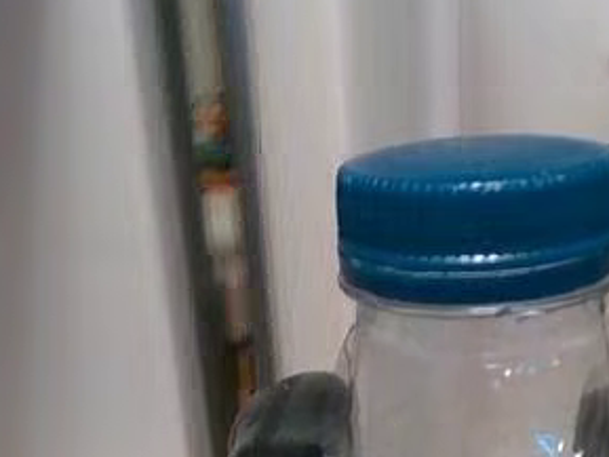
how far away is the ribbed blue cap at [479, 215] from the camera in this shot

7 centimetres.

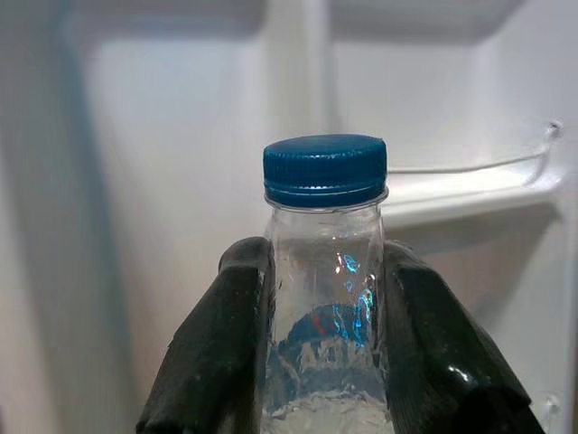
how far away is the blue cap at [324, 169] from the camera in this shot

7 centimetres.

